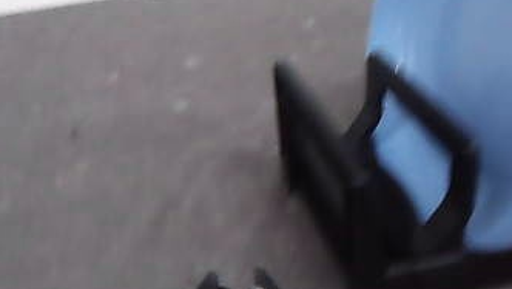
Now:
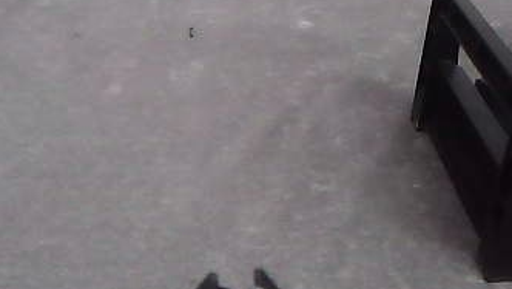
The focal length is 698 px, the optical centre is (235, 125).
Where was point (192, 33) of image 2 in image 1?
[74, 134]
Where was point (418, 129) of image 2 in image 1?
[289, 191]
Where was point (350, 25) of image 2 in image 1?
[223, 99]
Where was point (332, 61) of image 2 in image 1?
[208, 138]
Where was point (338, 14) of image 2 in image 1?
[211, 90]
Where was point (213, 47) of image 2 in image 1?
[97, 144]
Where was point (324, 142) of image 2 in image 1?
[206, 222]
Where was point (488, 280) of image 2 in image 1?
out of view
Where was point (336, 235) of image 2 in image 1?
out of view
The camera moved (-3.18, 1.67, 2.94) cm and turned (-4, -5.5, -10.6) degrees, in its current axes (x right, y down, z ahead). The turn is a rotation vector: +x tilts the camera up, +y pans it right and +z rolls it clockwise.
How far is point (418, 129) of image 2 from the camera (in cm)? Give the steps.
Same point in image 1: (289, 191)
Lens distortion: small
With the camera's turn undone = (289, 191) rotated by (4, 5.5, 10.6) degrees = (348, 158)
Shift in x = 348 - 418 = -70 px
Pixels from centre = 348 - 235 = 113 px
Depth = (focal length * move right - pixels from centre * move ahead) / shift = (698 * (-3.18) - 113 * 2.94) / (-70) = (-2219.64 - 332.22) / (-70) = -2551.86 / (-70) = 36.5 cm
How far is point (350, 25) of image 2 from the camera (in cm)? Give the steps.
Same point in image 1: (223, 99)
Lens distortion: small
With the camera's turn undone = (223, 99) rotated by (4, 5.5, 10.6) degrees = (299, 55)
Shift in x = 299 - 350 = -51 px
Pixels from centre = 299 - 235 = 64 px
Depth = (focal length * move right - pixels from centre * move ahead) / shift = (698 * (-3.18) - 64 * 2.94) / (-51) = (-2219.64 - 188.16) / (-51) = -2407.8 / (-51) = 47.2 cm
